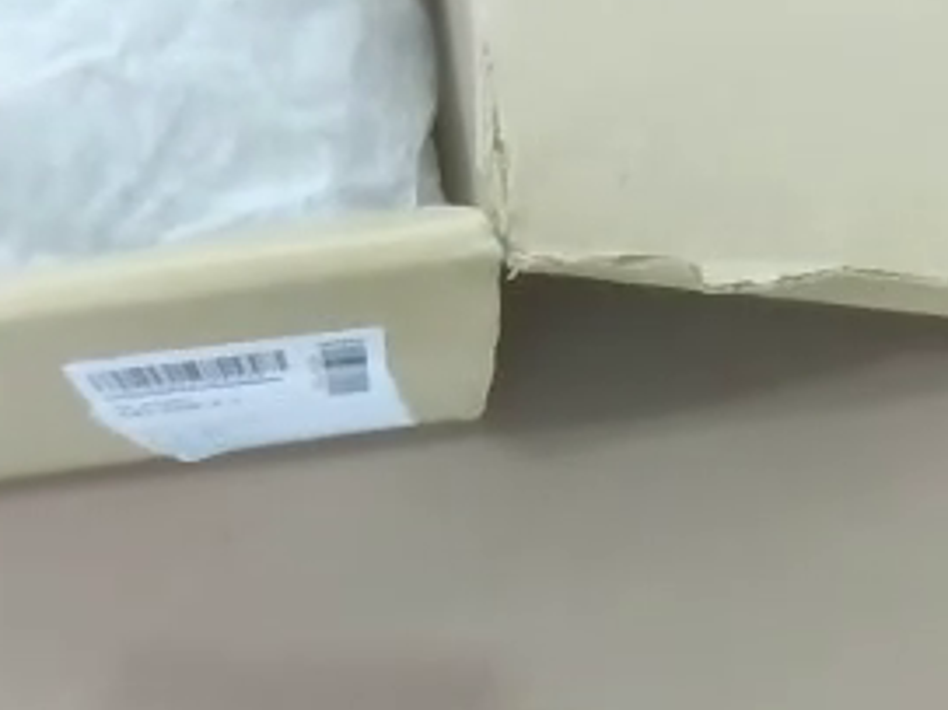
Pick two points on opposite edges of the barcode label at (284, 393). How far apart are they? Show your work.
Actual size ≈ 5.3 cm
Edges: (90, 415), (393, 381)
Apparent size = √((393 - 90)² + (415 - 381)²) = 305 px
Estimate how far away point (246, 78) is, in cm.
19.9
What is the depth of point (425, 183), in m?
0.21
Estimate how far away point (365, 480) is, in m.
0.28
